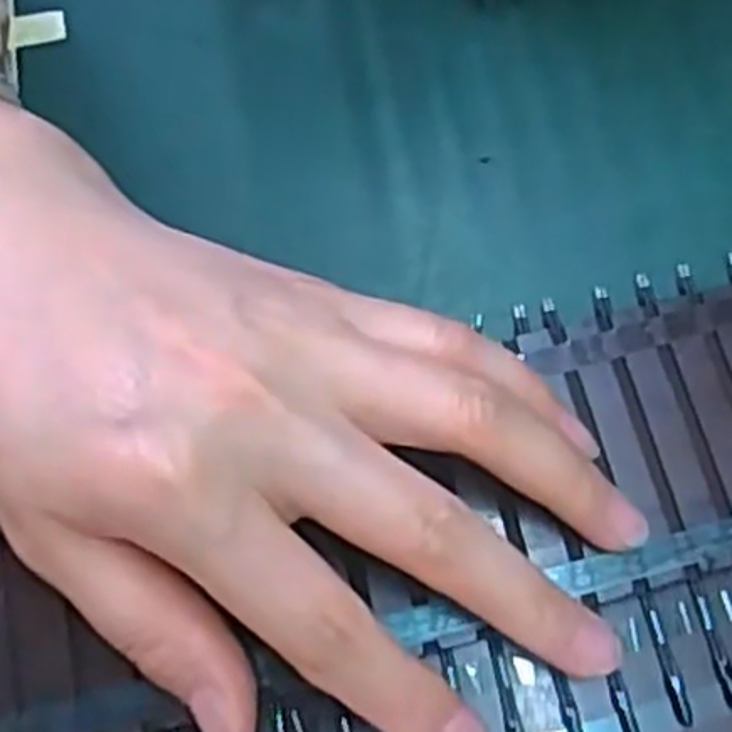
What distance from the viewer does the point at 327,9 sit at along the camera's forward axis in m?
0.303

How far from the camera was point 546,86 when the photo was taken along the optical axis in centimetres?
28.5

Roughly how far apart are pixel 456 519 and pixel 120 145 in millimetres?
149

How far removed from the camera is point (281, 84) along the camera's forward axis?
299mm

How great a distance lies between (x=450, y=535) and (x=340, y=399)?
0.115 feet

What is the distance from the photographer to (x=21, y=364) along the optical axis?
0.222 metres

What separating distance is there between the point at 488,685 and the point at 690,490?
63 millimetres

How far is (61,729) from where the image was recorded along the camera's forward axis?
231 mm

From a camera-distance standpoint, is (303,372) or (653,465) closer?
(303,372)

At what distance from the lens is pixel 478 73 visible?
0.291m

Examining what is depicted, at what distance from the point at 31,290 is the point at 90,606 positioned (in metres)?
0.066

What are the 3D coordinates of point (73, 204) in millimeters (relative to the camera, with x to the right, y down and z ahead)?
(-65, -37, 245)

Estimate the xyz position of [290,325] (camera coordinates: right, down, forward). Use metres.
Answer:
(-0.015, -0.009, 0.224)

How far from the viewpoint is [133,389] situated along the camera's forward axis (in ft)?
0.694

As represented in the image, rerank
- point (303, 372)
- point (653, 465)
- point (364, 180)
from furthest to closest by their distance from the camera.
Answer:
point (364, 180) → point (653, 465) → point (303, 372)

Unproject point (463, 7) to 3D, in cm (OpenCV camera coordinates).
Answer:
(2.8, -10.4, 29.7)

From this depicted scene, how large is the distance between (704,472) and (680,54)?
122 mm

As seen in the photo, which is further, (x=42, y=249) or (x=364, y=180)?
(x=364, y=180)

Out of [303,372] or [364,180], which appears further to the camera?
[364,180]

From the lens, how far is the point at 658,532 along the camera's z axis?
9.30 inches

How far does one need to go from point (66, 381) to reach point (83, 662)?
64 mm

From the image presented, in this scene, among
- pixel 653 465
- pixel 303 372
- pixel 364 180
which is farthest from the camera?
pixel 364 180

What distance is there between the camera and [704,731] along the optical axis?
0.230 meters
